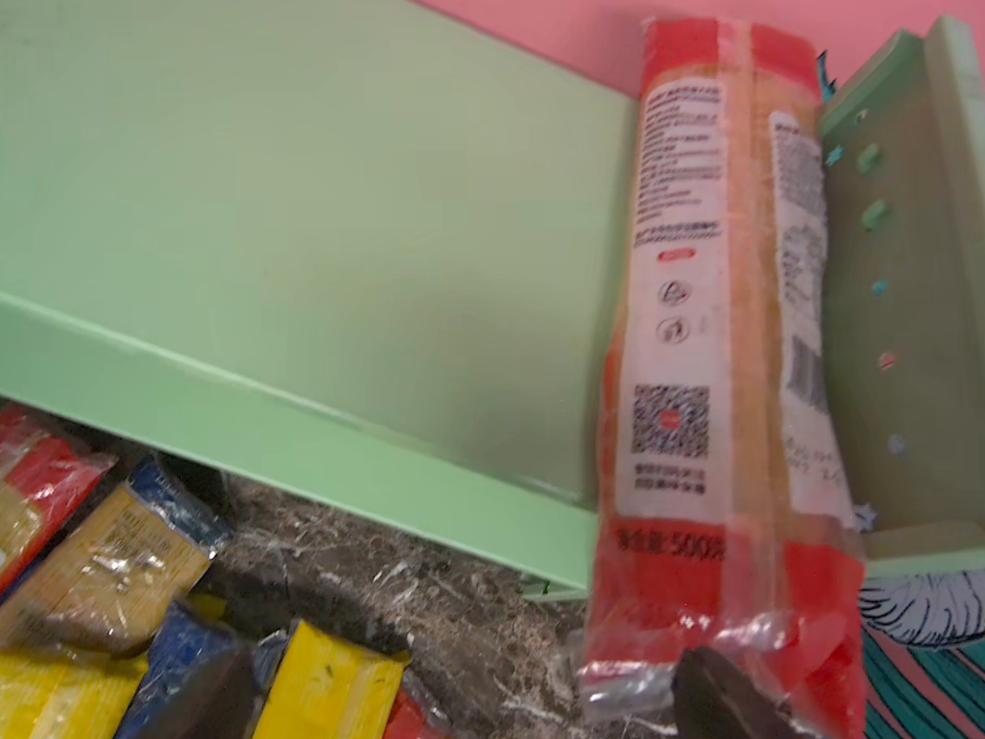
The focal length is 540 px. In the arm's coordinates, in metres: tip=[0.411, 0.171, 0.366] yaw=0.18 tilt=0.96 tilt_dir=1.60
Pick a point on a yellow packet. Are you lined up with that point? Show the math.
Yellow packet: at (335, 684)
Where the gripper would land if lowered straight down: (359, 672)
Offset right in the image ≈ -0.014 m
Offset up in the image ≈ -0.007 m
Image right, in the arm's axes = (cos(yaw), sin(yaw)) = (cos(0.18), sin(0.18)) = (0.984, 0.179)
Image up, in the arm's axes = (-sin(yaw), cos(yaw)) = (-0.179, 0.984)
Move = offset right × image right + offset up × image up = -0.014 × (0.984, 0.179) + (-0.007) × (-0.179, 0.984) = (-0.013, -0.009) m
New position = tip + move = (0.411, 0.171) + (-0.013, -0.009) = (0.398, 0.162) m
Length of the move = √((-0.013)² + (-0.009)²) = 0.016 m
Lined up (within 0.02 m)? 0.016 < 0.02, so yes
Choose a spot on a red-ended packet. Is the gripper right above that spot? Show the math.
Red-ended packet: at (728, 540)
Where the gripper would land if lowered straight down: (359, 672)
Offset right in the image ≈ 0.085 m
Offset up in the image ≈ 0.030 m
Image right, in the arm's axes = (cos(yaw), sin(yaw)) = (cos(0.18), sin(0.18)) = (0.984, 0.179)
Image up, in the arm's axes = (-sin(yaw), cos(yaw)) = (-0.179, 0.984)
Move = offset right × image right + offset up × image up = 0.085 × (0.984, 0.179) + 0.030 × (-0.179, 0.984) = (0.078, 0.045) m
New position = tip + move = (0.411, 0.171) + (0.078, 0.045) = (0.489, 0.216) m
Length of the move = √(0.078² + 0.045²) = 0.090 m
Lined up (within 0.02 m)? 0.090 ≥ 0.02, so no
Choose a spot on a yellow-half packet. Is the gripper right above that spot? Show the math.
Yellow-half packet: at (29, 715)
Where the gripper would land if lowered straight down: (359, 672)
Offset right in the image ≈ -0.174 m
Offset up in the image ≈ -0.017 m
Image right, in the arm's axes = (cos(yaw), sin(yaw)) = (cos(0.18), sin(0.18)) = (0.984, 0.179)
Image up, in the arm's axes = (-sin(yaw), cos(yaw)) = (-0.179, 0.984)
Move = offset right × image right + offset up × image up = -0.174 × (0.984, 0.179) + (-0.017) × (-0.179, 0.984) = (-0.168, -0.048) m
New position = tip + move = (0.411, 0.171) + (-0.168, -0.048) = (0.243, 0.123) m
Length of the move = √((-0.168)² + (-0.048)²) = 0.175 m
Lined up (within 0.02 m)? 0.175 ≥ 0.02, so no
